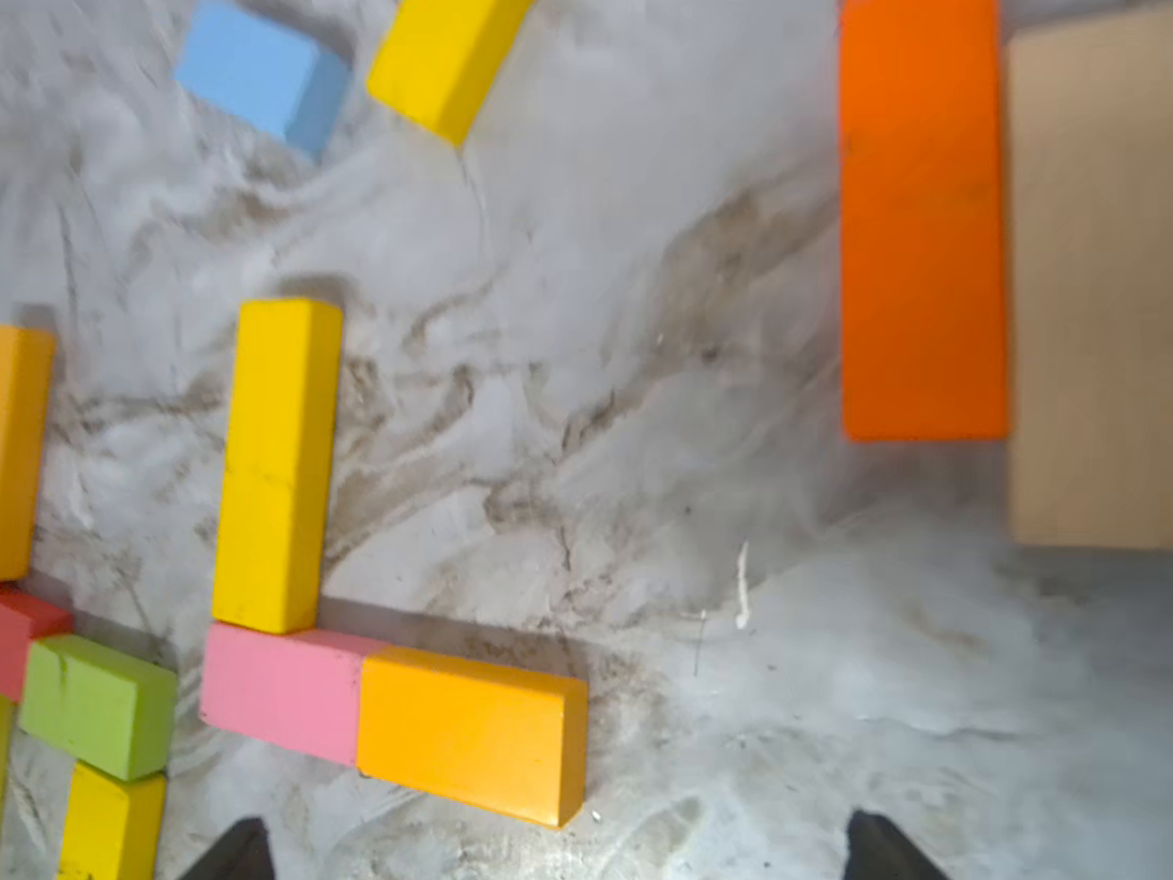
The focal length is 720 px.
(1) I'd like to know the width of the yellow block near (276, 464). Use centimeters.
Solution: I'd say 3.2 centimeters.
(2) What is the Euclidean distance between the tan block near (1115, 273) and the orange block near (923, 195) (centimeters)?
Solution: Estimated: 3.5 centimeters.
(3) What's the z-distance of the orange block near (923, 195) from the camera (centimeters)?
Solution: Roughly 14.1 centimeters.
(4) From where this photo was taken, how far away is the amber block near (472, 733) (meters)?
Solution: 0.176 meters from the camera.
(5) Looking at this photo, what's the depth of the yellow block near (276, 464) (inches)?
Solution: Close to 8.2 inches.
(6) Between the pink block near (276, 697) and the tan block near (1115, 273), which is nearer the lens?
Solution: The closer one is the tan block.
